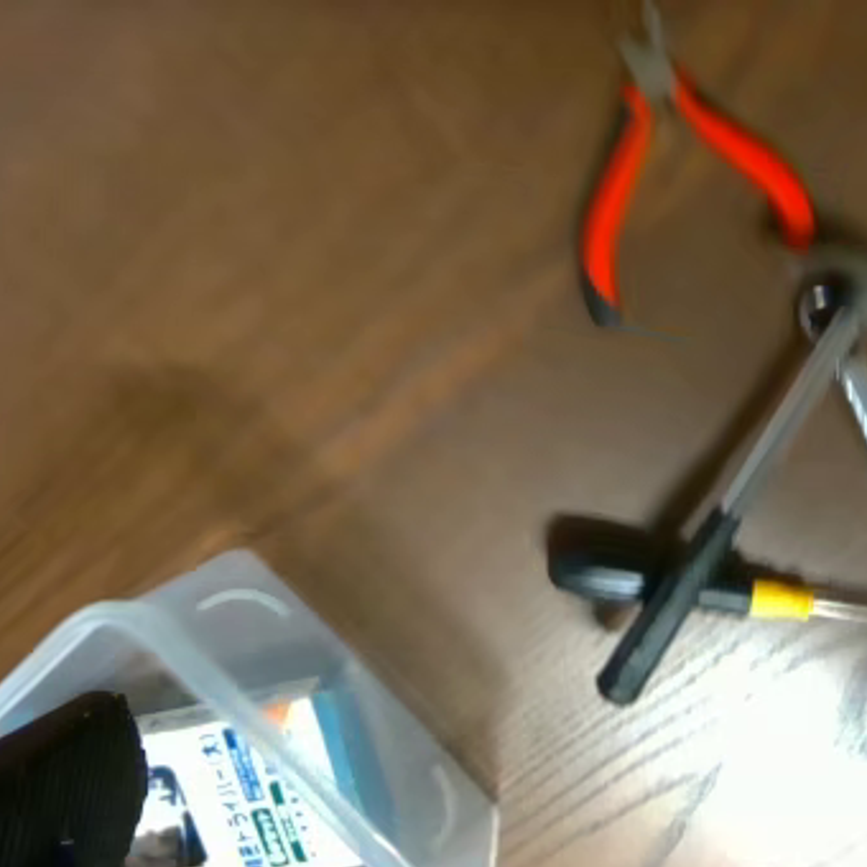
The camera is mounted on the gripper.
Prompt: If this photo were rotated a quarter turn anticlockwise, which part would the pliers near (661, 87) end up in, top or bottom?
Response: Top

Prompt: One statement says the pliers near (661, 87) is right of the image centre; another says it is left. Which should be accepted, the second or the first?
Response: The first

Prompt: If a hook dragged the container near (179, 651) horizontally until it lined up with the picture's centre, would it move left or right?
Response: Right

